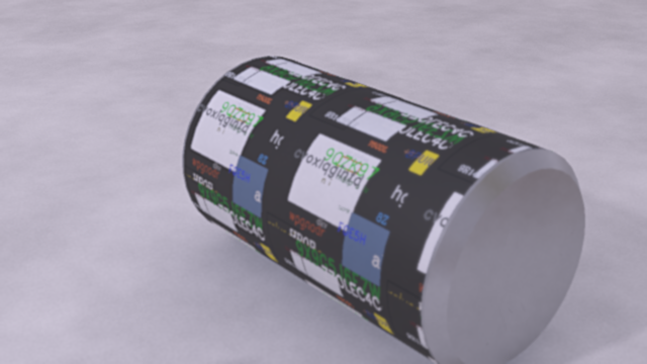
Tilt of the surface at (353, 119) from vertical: 69 deg
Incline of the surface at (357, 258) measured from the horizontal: 86 deg
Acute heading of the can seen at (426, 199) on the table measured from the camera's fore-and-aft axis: 40 deg
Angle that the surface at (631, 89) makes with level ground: 0 deg
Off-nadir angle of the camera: 66 deg
